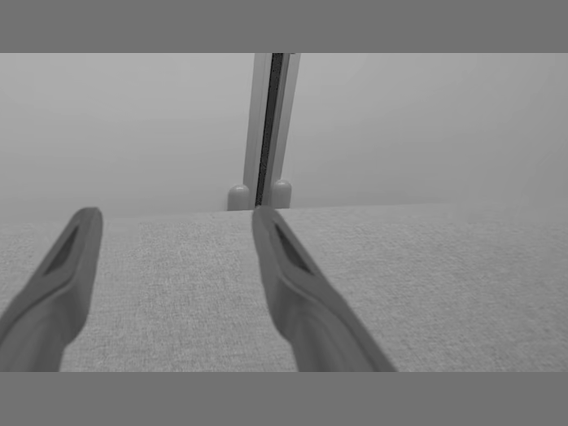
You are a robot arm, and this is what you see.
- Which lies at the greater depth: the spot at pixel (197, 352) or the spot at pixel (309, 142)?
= spot at pixel (309, 142)
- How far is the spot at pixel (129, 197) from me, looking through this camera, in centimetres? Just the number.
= 66.6
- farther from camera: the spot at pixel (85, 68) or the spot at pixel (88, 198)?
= spot at pixel (88, 198)
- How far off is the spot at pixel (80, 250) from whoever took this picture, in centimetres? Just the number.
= 8.0
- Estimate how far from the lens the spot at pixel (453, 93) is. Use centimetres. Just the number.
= 80.3
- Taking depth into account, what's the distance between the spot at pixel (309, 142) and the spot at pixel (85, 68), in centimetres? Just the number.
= 41.0
